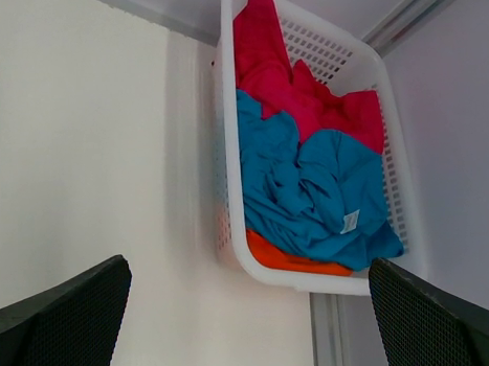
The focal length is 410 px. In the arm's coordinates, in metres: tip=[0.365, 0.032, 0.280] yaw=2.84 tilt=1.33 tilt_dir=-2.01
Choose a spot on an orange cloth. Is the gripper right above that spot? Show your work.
Orange cloth: at (269, 256)
Going straight down, the gripper lands at: (102, 342)
Gap right in the picture ≈ 0.131 m
Gap up in the picture ≈ 0.081 m
Picture right, in the arm's axes = (cos(yaw), sin(yaw)) = (cos(2.84), sin(2.84)) = (-0.955, 0.297)
Picture up, in the arm's axes = (-sin(yaw), cos(yaw)) = (-0.297, -0.955)
Move = gap right · picture right + gap up · picture up = 0.131 · (-0.955, 0.297) + 0.081 · (-0.297, -0.955) = (-0.149, -0.038) m
New position = tip + move = (0.365, 0.032) + (-0.149, -0.038) = (0.216, -0.006) m
Distance to move = √((-0.149)² + (-0.038)²) = 0.154 m
Lined up (within 0.02 m)? 0.154 ≥ 0.02, so no
